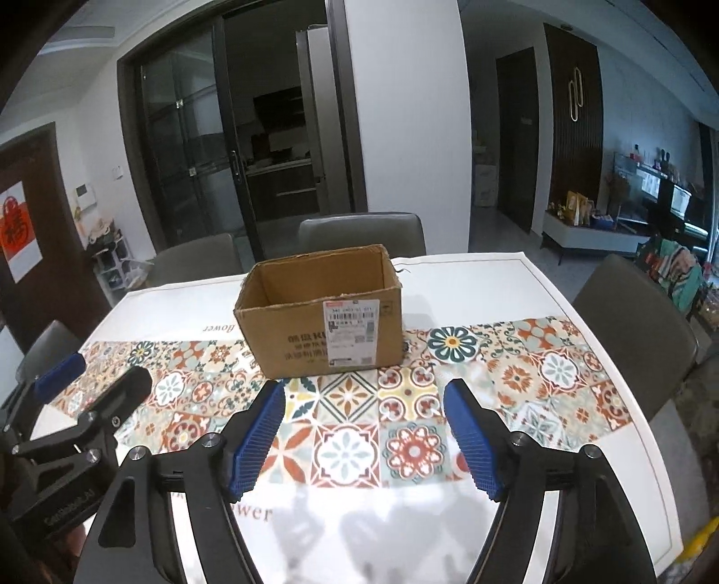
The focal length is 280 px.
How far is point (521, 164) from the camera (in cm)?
239.0
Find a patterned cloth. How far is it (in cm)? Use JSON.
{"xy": [370, 428], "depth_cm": 35.6}
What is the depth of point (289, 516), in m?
0.258
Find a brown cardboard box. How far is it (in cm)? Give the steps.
Pixel: (310, 313)
Endpoints: (238, 323), (400, 303)
Size in the image = √((400 - 238)² + (323 - 303)²) = 163 px
Actual size ≈ 22.5 cm
Depth = focal length × actual size / size in the image = 280 × 22.5 / 163 = 38.7 cm
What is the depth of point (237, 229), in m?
1.659
